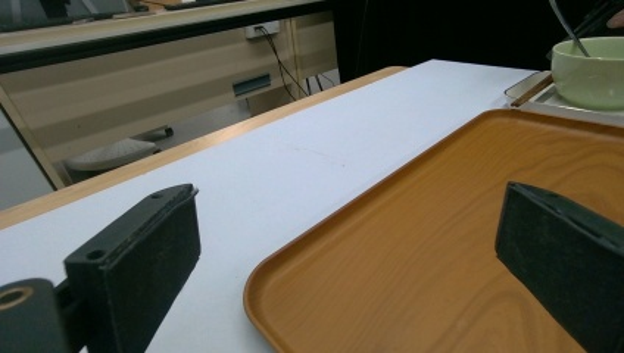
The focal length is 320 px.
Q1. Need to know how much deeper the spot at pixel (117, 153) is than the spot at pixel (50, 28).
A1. 61.0 cm

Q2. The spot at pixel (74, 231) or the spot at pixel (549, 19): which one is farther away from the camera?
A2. The spot at pixel (549, 19)

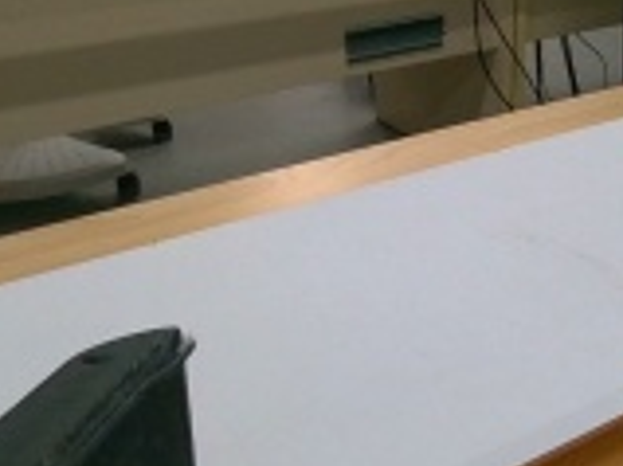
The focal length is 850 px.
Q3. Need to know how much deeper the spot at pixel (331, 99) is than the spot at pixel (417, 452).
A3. 216.1 cm

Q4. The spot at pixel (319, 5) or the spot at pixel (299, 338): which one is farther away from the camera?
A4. The spot at pixel (319, 5)

